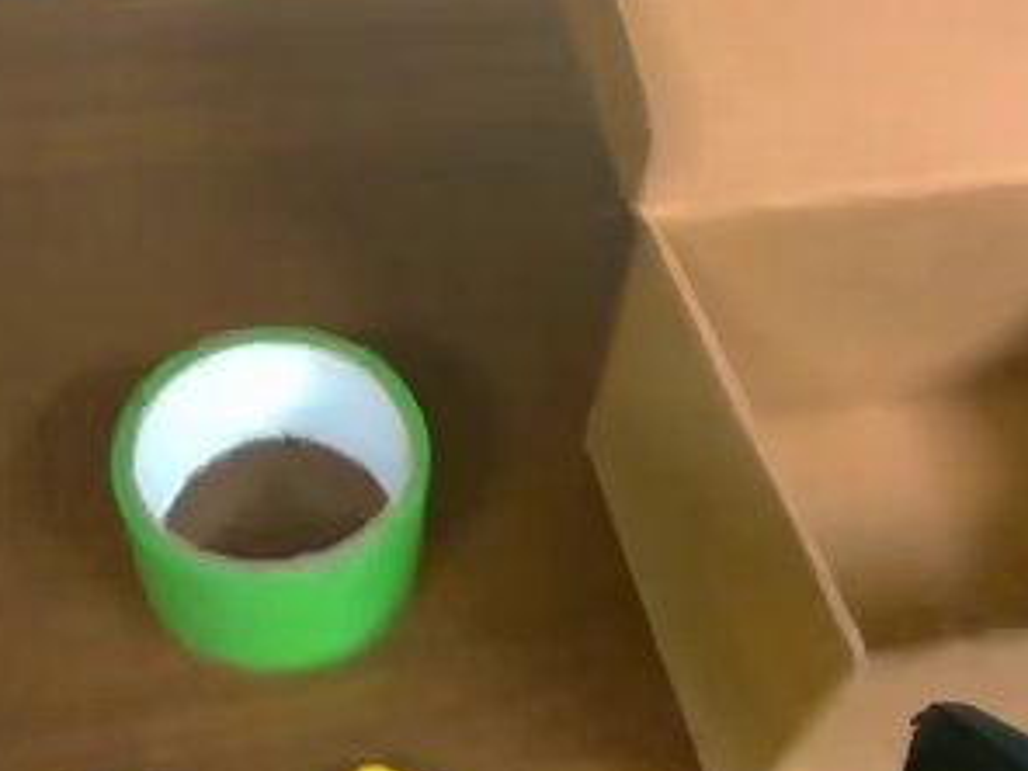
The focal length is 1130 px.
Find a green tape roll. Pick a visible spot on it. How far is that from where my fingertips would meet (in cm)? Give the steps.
Where the fingertips would meet: pixel (357, 766), depth ≈ 9.5 cm
Green tape roll: pixel (269, 383), depth ≈ 35.5 cm
Forward = object depth - fingertip depth = 35.5 - 9.5 = 26.0 cm
Right of the fingertips ≈ -3.0 cm
Down from the fingertips ≈ -2.9 cm
Distance = √(forward² + right² + down²) = √(26.0² + (-3.0)² + (-2.9)²) = 26.3 cm
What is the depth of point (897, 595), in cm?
34.1
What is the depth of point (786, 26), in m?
0.338
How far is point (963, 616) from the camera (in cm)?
33.7
